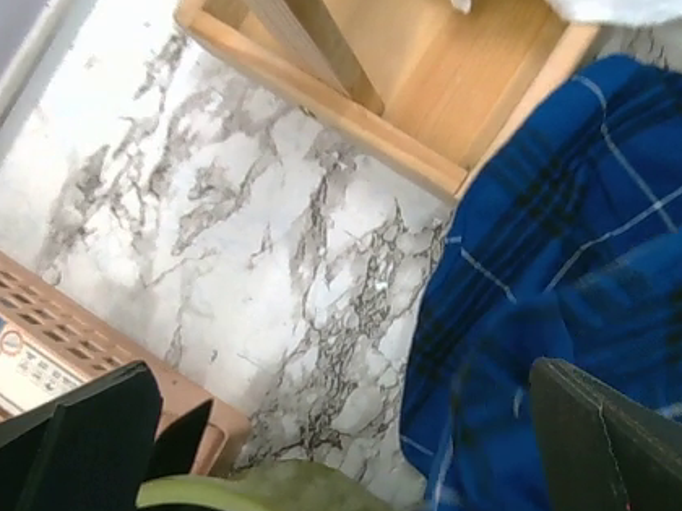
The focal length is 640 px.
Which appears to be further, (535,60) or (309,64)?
(535,60)

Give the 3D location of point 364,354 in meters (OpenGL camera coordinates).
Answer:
(0.016, -0.066, -0.419)

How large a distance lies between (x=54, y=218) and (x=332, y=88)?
9.63 inches

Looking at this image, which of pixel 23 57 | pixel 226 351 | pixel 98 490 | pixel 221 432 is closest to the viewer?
pixel 98 490

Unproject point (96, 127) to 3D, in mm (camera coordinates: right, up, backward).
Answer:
(-182, 95, -491)

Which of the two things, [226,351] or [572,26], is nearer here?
[572,26]

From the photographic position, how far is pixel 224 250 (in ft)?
1.484

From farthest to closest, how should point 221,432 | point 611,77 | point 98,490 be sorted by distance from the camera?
point 221,432, point 611,77, point 98,490

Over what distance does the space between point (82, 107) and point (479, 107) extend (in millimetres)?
297

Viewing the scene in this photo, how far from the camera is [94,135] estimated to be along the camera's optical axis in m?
0.491

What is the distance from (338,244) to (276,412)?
12.2 centimetres

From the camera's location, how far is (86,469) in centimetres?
11.2

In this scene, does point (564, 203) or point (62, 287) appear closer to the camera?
point (564, 203)

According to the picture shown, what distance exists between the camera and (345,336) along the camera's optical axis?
16.68 inches

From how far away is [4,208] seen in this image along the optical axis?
0.504 m

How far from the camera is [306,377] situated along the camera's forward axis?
1.401 feet

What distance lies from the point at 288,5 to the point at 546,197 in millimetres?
174

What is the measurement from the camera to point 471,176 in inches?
14.14

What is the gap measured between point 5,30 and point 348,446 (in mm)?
404

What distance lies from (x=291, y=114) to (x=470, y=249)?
17.4 centimetres

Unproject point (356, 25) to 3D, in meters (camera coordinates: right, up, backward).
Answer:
(0.011, 0.156, -0.442)

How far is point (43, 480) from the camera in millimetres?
97

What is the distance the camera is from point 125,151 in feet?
1.581
